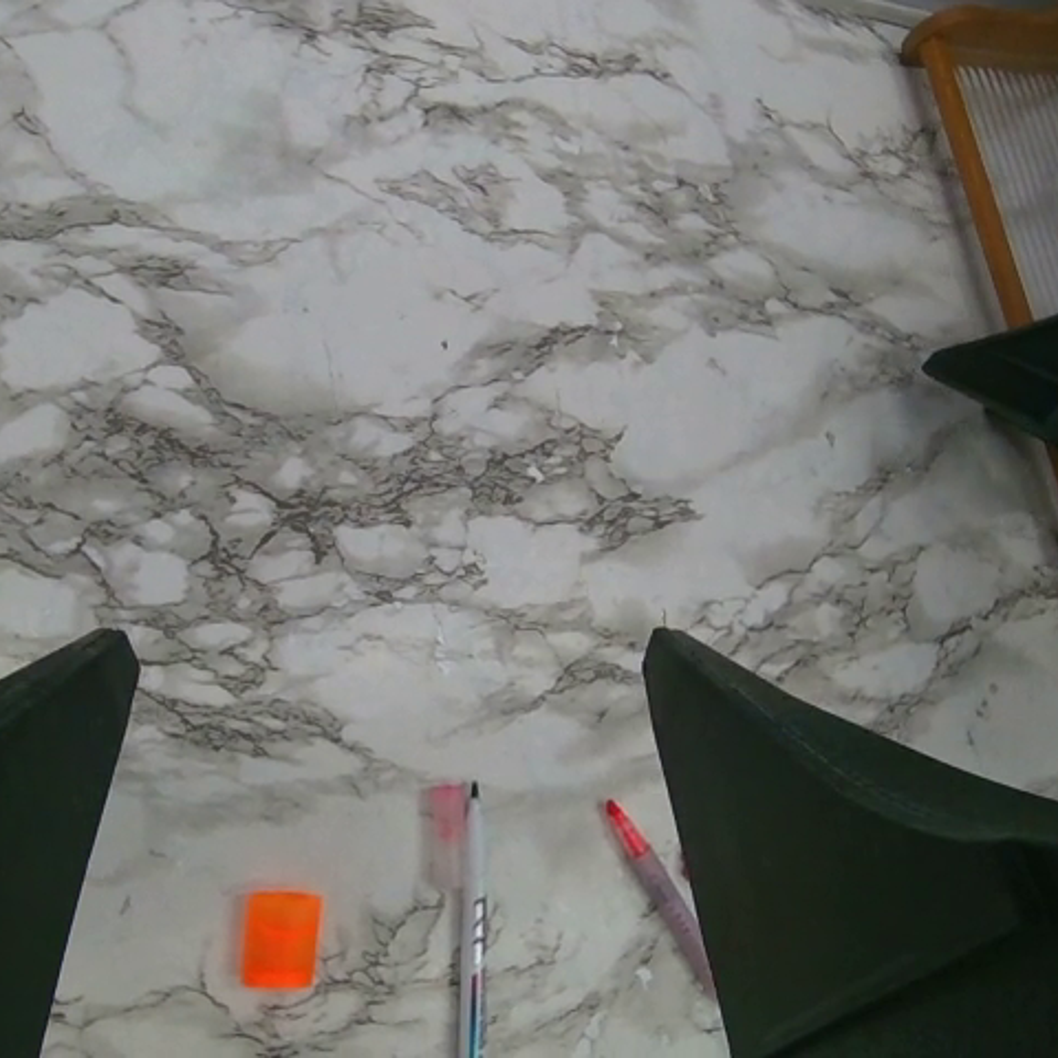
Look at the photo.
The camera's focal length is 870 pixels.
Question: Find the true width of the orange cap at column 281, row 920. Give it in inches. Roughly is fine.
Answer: 1 inch

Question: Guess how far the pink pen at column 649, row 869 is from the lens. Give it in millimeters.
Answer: 375 millimeters

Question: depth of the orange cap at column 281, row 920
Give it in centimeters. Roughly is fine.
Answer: 31 centimeters

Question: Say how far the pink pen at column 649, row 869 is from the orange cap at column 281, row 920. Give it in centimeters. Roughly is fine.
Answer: 16 centimeters

